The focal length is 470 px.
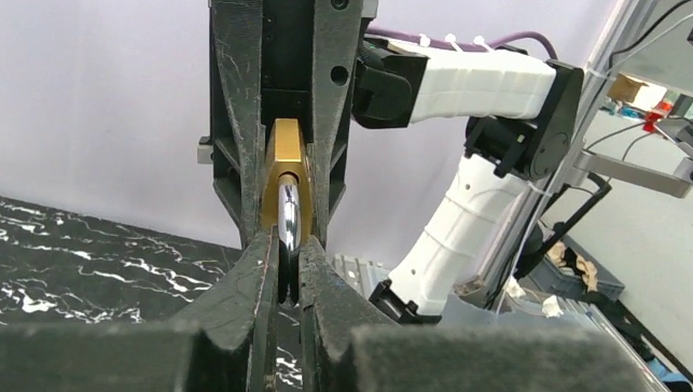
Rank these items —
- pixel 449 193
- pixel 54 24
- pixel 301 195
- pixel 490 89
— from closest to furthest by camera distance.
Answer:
pixel 301 195, pixel 490 89, pixel 449 193, pixel 54 24

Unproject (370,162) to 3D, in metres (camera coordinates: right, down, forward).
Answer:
(0.040, -0.060, 0.829)

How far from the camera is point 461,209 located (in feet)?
1.79

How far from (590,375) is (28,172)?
0.93 metres

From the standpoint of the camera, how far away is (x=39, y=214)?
0.73m

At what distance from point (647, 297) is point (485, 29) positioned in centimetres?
256.3

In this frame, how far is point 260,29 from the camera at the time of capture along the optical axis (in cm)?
19.4

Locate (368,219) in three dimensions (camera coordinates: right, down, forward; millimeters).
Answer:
(38, 43, 879)

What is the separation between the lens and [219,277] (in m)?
0.74

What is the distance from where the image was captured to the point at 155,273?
27.47 inches

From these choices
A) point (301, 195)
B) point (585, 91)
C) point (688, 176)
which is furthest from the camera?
point (688, 176)

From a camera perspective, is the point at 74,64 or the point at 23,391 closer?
the point at 23,391

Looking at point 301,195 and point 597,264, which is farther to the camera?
point 597,264

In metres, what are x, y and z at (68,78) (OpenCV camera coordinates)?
(-0.450, -0.192, 0.705)

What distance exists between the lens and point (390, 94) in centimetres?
33.5

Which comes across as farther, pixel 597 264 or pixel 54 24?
pixel 597 264

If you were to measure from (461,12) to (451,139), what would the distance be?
207 mm

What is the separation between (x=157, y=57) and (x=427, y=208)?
1.758ft

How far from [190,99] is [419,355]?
774 millimetres

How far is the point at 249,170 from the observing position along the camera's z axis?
0.18 meters

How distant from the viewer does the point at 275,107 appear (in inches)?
8.58

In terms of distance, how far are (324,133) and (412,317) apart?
417mm

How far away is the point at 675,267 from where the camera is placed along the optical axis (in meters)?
2.62
